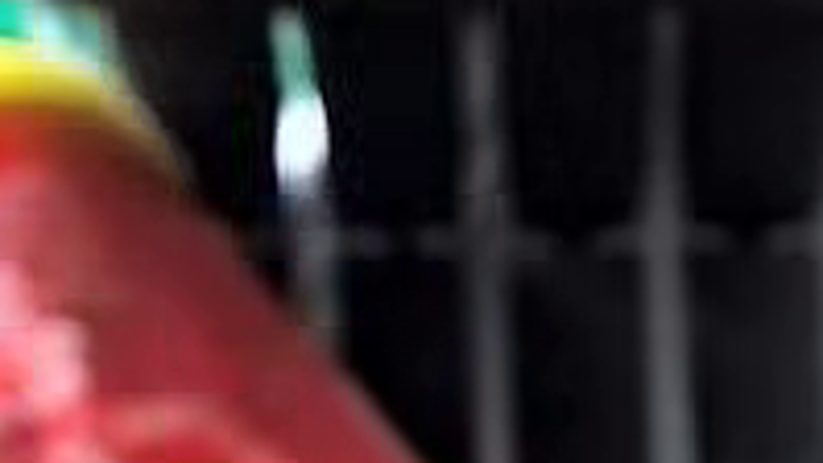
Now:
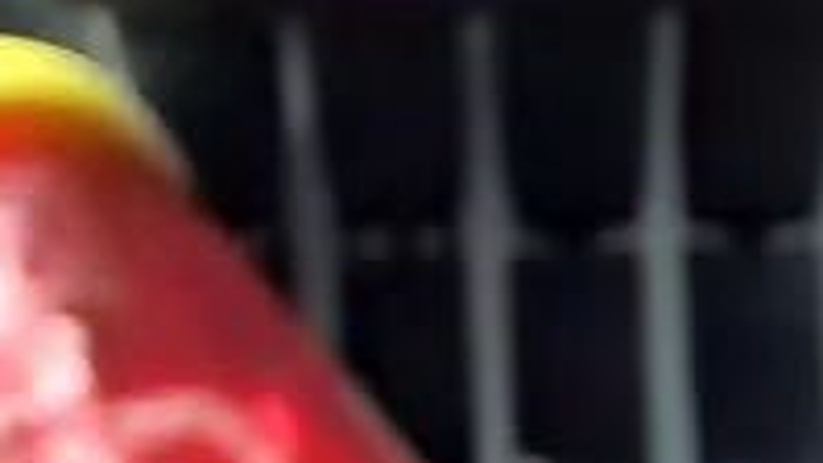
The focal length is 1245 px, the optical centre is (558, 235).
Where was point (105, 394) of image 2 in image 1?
moved
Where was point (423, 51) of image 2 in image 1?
on the gripper
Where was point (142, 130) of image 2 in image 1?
on the gripper
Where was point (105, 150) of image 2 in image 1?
on the gripper
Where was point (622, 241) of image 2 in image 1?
on the gripper
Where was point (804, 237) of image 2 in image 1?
on the gripper
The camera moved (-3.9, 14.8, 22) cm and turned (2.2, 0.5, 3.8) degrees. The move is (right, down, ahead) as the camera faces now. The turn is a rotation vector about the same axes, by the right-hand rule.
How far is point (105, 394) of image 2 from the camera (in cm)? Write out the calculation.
In image 1: it moved, so can't triangulate
Depth: about 8.6 cm
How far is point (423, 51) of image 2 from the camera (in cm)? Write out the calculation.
In image 1: it moves with the camera, so can't triangulate
Depth: about 10.1 cm
